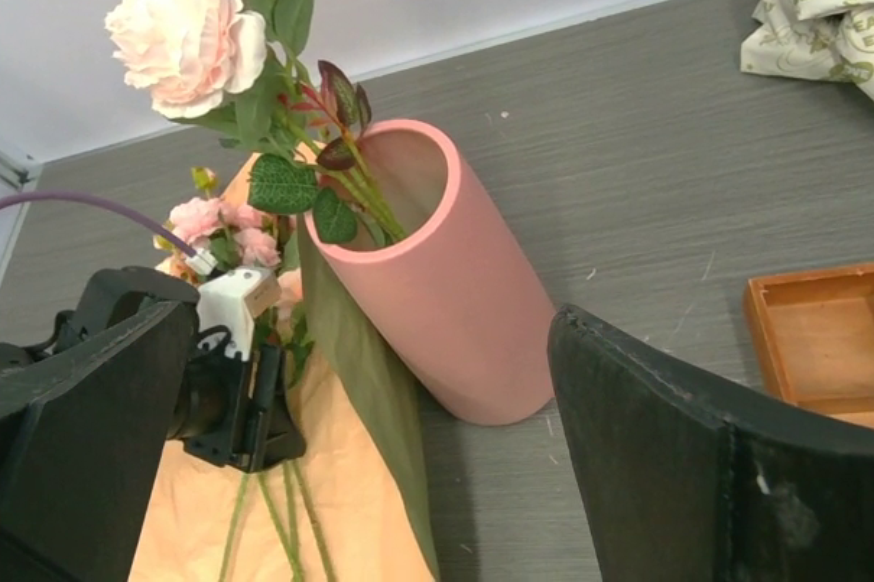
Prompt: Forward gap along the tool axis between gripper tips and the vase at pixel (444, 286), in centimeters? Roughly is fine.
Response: Depth-wise, along the approach, the vase at pixel (444, 286) lies in front of the fingers by 11 cm.

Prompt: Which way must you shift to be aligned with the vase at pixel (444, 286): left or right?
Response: Relative to the end effector, the vase at pixel (444, 286) falls on the right.

